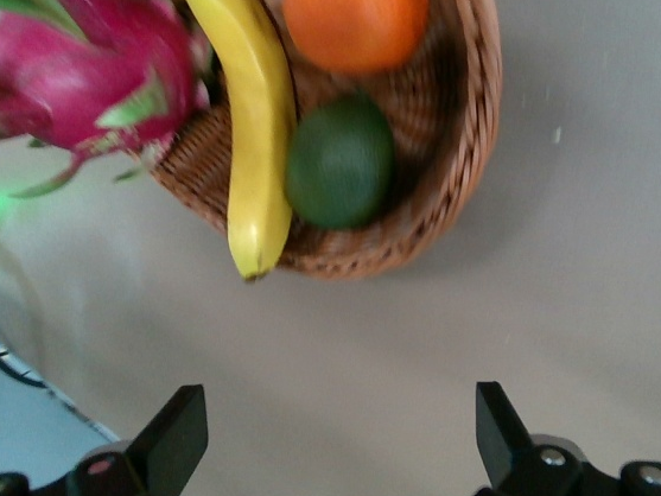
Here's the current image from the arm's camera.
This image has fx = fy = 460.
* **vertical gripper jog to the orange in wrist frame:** 15.5 cm up
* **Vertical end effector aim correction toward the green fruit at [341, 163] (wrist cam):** up
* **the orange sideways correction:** 0.4 cm right
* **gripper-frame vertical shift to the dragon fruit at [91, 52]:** 14.2 cm up
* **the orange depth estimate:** 20.8 cm
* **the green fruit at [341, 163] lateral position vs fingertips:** 0.5 cm left
